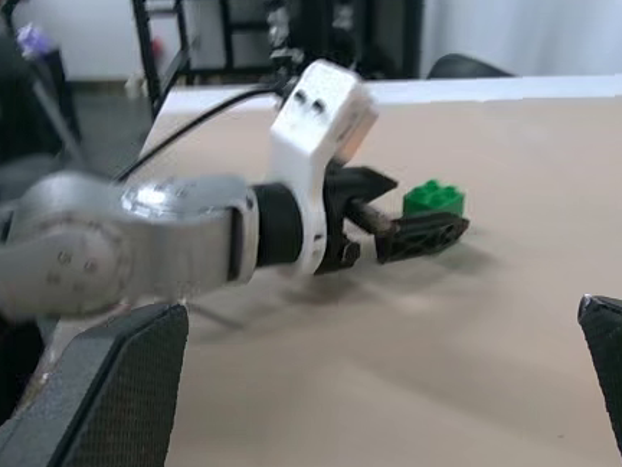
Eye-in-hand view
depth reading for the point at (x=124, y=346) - 7.5 centimeters.
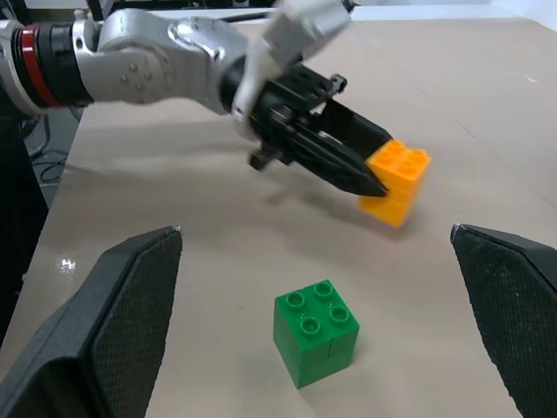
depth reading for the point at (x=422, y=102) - 44.8 centimeters.
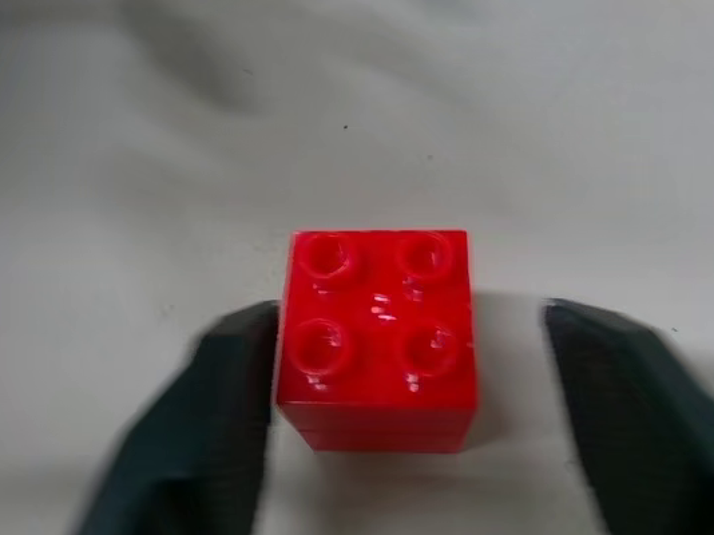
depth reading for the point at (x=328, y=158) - 15.1 centimeters.
